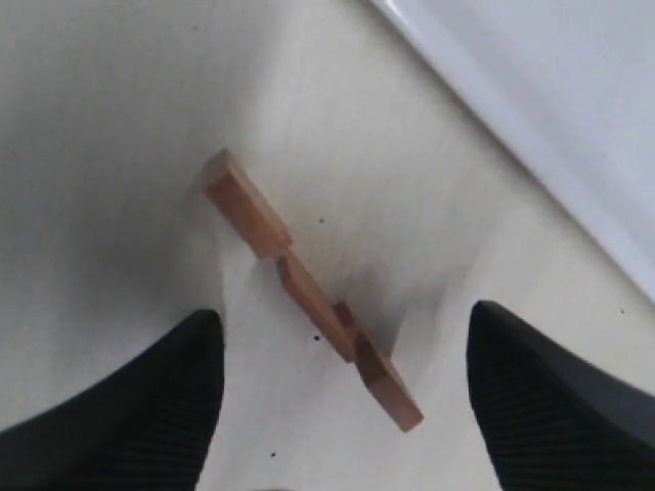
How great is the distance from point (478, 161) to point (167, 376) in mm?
87

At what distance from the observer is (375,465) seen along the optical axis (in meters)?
0.150

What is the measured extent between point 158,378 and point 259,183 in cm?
4.9

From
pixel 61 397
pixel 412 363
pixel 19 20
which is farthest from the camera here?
pixel 412 363

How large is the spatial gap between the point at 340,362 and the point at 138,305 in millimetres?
54

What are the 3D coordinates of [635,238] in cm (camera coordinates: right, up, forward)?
(9.0, -0.4, 14.8)

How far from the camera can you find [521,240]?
0.137m

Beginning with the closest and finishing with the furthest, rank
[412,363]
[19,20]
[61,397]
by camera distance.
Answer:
[19,20]
[61,397]
[412,363]

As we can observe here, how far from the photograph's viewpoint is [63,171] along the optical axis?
0.106m

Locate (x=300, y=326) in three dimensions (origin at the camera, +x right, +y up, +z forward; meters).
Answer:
(-0.007, -0.026, 0.130)

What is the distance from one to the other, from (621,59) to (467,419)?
0.355 ft

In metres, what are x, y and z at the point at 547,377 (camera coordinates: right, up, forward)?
(0.036, -0.025, 0.082)

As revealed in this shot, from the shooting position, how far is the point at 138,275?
0.381 ft

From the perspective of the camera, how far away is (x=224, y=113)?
4.32 inches

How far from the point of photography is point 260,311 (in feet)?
0.414

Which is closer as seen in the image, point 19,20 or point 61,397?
point 19,20

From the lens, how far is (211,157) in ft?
0.367

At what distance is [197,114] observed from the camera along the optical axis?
10.8 cm

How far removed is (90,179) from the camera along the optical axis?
4.24 inches

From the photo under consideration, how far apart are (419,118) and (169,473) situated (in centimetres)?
9.0

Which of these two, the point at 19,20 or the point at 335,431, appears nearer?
the point at 19,20

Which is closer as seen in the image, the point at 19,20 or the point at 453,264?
the point at 19,20

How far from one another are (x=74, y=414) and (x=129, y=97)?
0.062 meters
